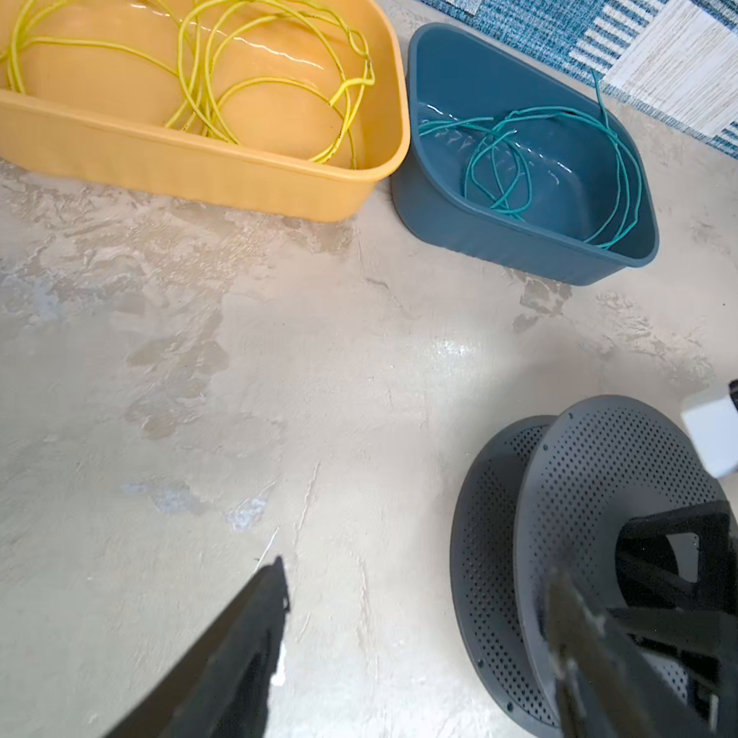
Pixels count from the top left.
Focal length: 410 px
Should the robot move its gripper left or right to get away from the yellow tub at pixel (85, 129)? right
Which horizontal side of the grey perforated round spool at pixel (614, 467) does the robot's hand occupy in the photo? left
Which is farther from the fingertips of the gripper in this image, the blue tub at pixel (466, 80) or the dark grey perforated spool at pixel (483, 521)? the blue tub
quick one: in the image, would the dark grey perforated spool at pixel (483, 521) go down or up to get to the yellow tub at pixel (85, 129)? up
Ignoring left and right, is the grey perforated round spool at pixel (614, 467) up or down from the yellow tub at pixel (85, 129) in the picture? down
